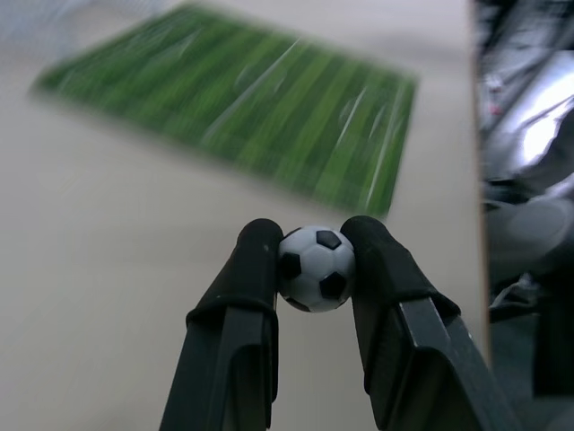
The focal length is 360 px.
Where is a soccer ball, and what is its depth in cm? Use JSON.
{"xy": [316, 253], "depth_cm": 8.1}
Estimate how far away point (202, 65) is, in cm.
28.3
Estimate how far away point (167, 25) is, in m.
0.321
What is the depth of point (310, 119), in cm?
25.2
